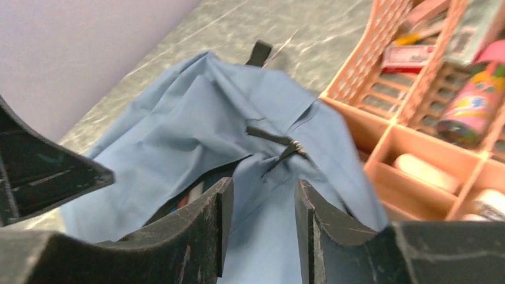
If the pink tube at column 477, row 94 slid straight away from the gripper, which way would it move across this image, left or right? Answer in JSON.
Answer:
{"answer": "right"}
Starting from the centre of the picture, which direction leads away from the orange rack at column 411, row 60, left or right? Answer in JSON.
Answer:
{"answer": "left"}
